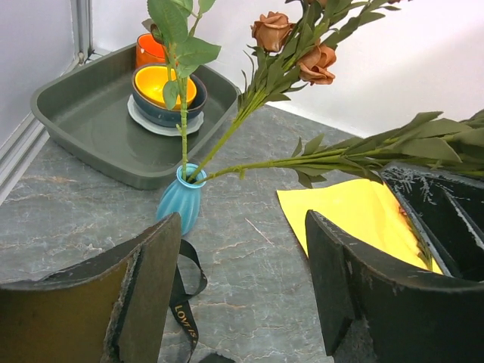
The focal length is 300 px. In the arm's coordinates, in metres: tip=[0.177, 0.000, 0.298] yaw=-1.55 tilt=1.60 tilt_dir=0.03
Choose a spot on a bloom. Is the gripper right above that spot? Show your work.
Bloom: pixel (271, 30)
Where the gripper would land: (158, 347)
Gap right in the image: about 0.026 m
Gap up in the image: about 0.233 m
Image right, in the arm's axes = (cos(yaw), sin(yaw)) = (cos(-1.55), sin(-1.55)) = (0.021, -1.000)
Image up, in the arm's axes = (-sin(yaw), cos(yaw)) = (1.000, 0.021)
Move = gap right * image right + gap up * image up = 0.026 * (0.021, -1.000) + 0.233 * (1.000, 0.021) = (0.234, -0.021) m
Goal = tip + move = (0.177, 0.000) + (0.234, -0.021) = (0.411, -0.021) m
Distance to move = sqrt(0.234^2 + (-0.021)^2) = 0.235 m
Lined up (within 0.02 m)? 0.235 >= 0.02, so no
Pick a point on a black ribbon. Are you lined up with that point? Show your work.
Black ribbon: pixel (180, 308)
Where the gripper would land: (158, 347)
Gap right in the image: about 0.020 m
Gap up in the image: about 0.048 m
Image right, in the arm's axes = (cos(yaw), sin(yaw)) = (cos(-1.55), sin(-1.55)) = (0.021, -1.000)
Image up, in the arm's axes = (-sin(yaw), cos(yaw)) = (1.000, 0.021)
Move = gap right * image right + gap up * image up = 0.020 * (0.021, -1.000) + 0.048 * (1.000, 0.021) = (0.048, -0.019) m
Goal = tip + move = (0.177, 0.000) + (0.048, -0.019) = (0.225, -0.019) m
Distance to move = sqrt(0.048^2 + (-0.019)^2) = 0.052 m
Lined up (within 0.02 m)? 0.052 >= 0.02, so no
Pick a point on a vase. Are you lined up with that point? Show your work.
Vase: pixel (182, 196)
Where the gripper would land: (158, 347)
Gap right in the image: about -0.013 m, ignoring height (the point only appears right of the landing spot because of the viewpoint)
Gap up in the image: about 0.152 m
Image right, in the arm's axes = (cos(yaw), sin(yaw)) = (cos(-1.55), sin(-1.55)) = (0.021, -1.000)
Image up, in the arm's axes = (-sin(yaw), cos(yaw)) = (1.000, 0.021)
Move = gap right * image right + gap up * image up = -0.013 * (0.021, -1.000) + 0.152 * (1.000, 0.021) = (0.152, 0.016) m
Goal = tip + move = (0.177, 0.000) + (0.152, 0.016) = (0.329, 0.016) m
Distance to move = sqrt(0.152^2 + 0.016^2) = 0.153 m
Lined up (within 0.02 m)? 0.153 >= 0.02, so no
